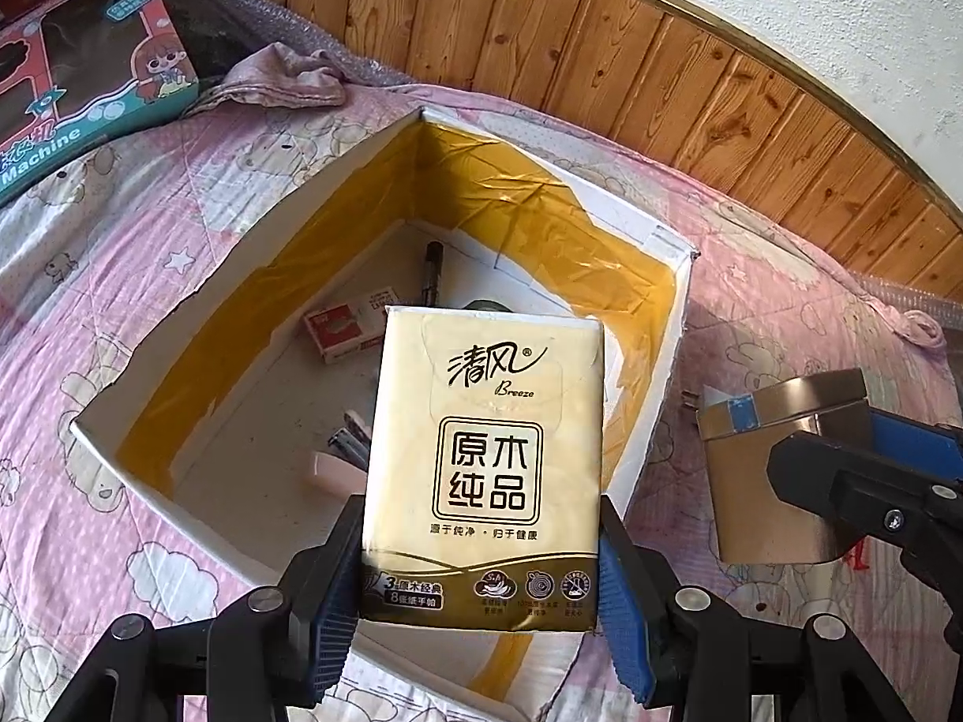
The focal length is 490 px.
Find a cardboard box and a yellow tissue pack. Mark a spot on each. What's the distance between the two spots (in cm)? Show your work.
Cardboard box: at (217, 413), depth ≈ 27.5 cm
Yellow tissue pack: at (485, 463), depth ≈ 10.3 cm
Gap in the image plane ≈ 16.6 cm
Depth gap = 27.5 - 10.3 = 17.2 cm
Total distance = √(gap in the image plane² + depth gap²) = √(16.6² + 17.2²) = 23.9 cm
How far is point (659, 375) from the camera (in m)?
0.246
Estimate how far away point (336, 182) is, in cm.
27.4
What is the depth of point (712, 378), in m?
0.404
